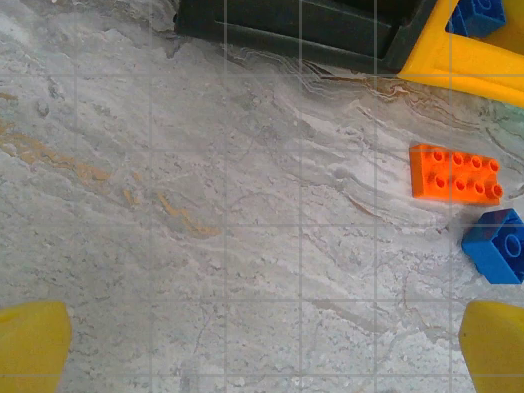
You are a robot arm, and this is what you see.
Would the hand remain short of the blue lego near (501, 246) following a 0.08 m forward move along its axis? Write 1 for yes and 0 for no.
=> 1
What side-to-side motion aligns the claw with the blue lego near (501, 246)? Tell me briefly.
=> Looks like 0.137 m to the right.
